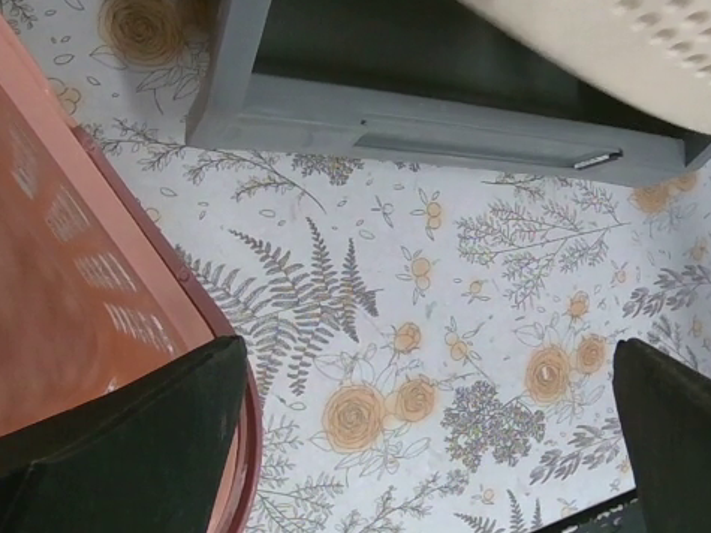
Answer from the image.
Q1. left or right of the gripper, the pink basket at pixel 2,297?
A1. left

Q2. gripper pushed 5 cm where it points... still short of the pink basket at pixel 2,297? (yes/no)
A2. yes

